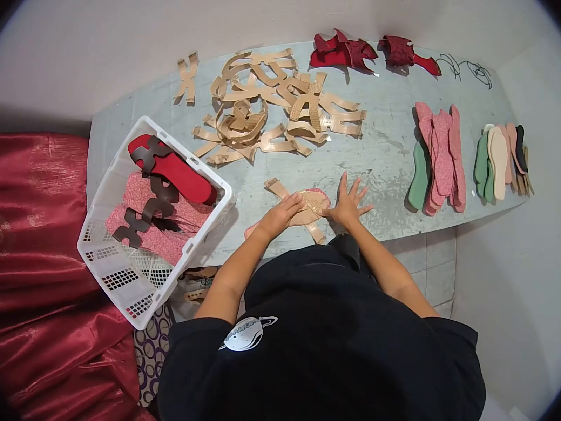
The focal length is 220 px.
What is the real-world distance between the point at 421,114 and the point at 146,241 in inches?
33.48

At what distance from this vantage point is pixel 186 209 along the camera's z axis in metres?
0.490

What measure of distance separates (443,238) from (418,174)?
109.0 cm

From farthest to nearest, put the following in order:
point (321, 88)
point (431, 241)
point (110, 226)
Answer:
point (431, 241) → point (321, 88) → point (110, 226)

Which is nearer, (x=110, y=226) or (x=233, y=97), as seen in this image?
(x=110, y=226)

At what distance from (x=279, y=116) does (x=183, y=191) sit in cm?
33.4

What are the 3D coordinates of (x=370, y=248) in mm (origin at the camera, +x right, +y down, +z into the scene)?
(175, 74, 391)

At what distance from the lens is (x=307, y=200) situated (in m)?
0.565

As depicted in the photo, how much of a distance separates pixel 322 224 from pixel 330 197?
0.075 meters

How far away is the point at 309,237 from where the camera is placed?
0.565 metres

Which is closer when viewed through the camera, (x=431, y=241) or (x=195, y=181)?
(x=195, y=181)

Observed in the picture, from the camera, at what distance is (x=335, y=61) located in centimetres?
54.2

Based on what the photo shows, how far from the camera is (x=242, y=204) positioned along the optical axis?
58.4cm

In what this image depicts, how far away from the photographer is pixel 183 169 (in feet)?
1.475

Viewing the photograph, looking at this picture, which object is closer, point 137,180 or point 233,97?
point 137,180

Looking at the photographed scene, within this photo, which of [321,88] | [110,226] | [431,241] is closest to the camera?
[110,226]

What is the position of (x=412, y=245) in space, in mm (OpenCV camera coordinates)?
(902, 240, 1272)

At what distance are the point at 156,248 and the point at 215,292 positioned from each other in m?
0.247

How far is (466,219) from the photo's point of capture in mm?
535

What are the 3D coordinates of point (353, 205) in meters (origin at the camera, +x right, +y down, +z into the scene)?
(0.183, -0.013, 0.518)

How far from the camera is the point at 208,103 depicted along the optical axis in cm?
59.3

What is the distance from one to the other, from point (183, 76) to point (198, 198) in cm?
49.0

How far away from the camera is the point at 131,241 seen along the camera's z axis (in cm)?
43.3
